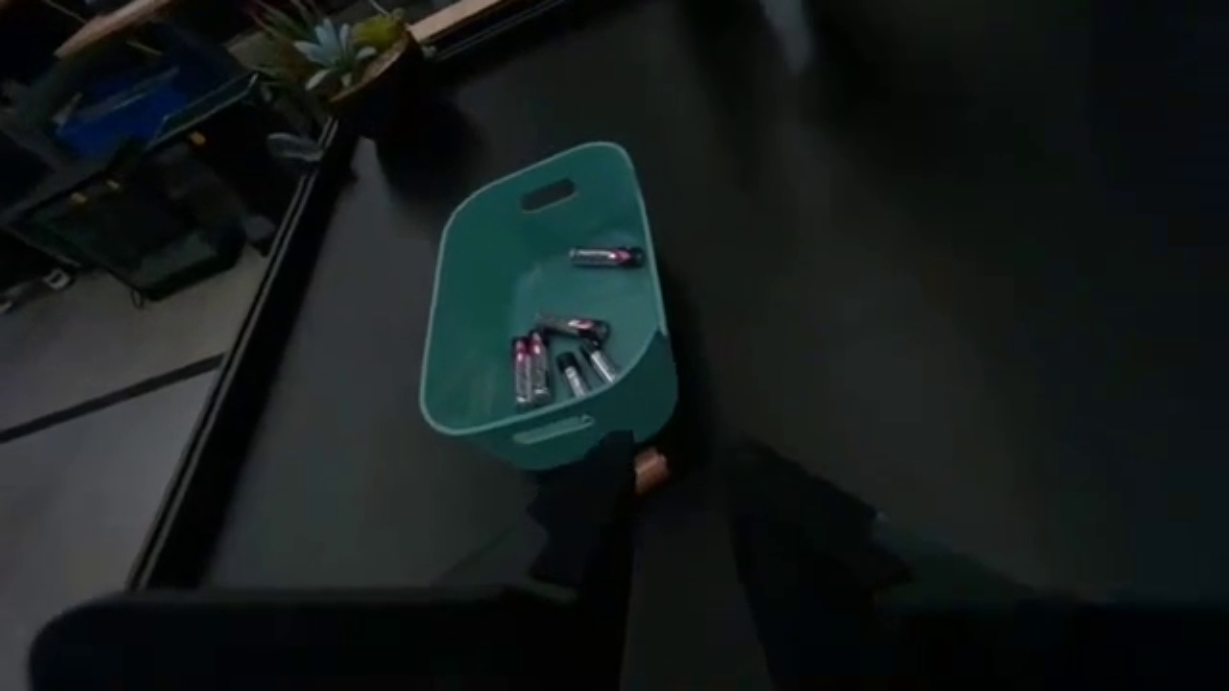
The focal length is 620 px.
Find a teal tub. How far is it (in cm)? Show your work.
Pixel: (565, 204)
Edge pixels: (428, 331), (659, 289)
Apparent size = sqrt((659 - 428)**2 + (331 - 289)**2) = 235 px
Physical size ~ 11.7 cm
Depth = focal length * physical size / apparent size = 620 * 11.7 / 235 = 30.9 cm
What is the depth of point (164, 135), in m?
2.13
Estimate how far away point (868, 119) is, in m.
0.34
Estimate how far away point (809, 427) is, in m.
0.25
